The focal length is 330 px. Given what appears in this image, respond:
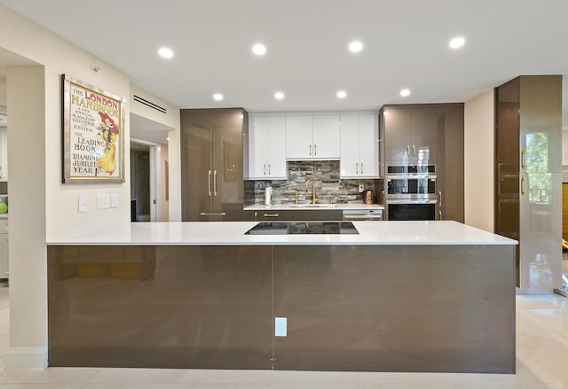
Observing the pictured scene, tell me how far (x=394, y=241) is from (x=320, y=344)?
0.83 metres

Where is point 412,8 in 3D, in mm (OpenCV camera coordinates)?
(791, -1150, 2055)

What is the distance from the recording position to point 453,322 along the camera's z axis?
2.14 m

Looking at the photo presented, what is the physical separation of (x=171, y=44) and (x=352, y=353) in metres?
2.61

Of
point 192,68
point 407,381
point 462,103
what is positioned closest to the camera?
point 407,381

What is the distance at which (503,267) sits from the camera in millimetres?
2121

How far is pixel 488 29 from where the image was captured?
2334mm

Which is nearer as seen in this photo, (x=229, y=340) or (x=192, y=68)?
(x=229, y=340)

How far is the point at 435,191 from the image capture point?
15.0 ft

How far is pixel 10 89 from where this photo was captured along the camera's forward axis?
7.28ft

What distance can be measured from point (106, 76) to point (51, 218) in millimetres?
1339

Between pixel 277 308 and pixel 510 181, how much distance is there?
2962 mm

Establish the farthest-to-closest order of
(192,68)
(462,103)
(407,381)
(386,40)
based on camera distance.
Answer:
(462,103)
(192,68)
(386,40)
(407,381)

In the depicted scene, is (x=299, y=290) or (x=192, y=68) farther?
(x=192, y=68)

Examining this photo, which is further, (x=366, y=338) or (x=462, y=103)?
(x=462, y=103)

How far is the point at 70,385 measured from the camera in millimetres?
2072

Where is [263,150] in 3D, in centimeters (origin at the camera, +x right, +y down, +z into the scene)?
(-31, -67, 502)

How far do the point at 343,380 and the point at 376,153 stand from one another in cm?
344

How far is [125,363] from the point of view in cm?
224

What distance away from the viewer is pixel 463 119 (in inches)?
176

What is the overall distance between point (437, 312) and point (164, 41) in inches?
107

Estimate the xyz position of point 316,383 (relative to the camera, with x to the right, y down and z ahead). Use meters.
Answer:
(0.20, 1.17, 2.07)

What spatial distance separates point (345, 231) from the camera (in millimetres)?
2484
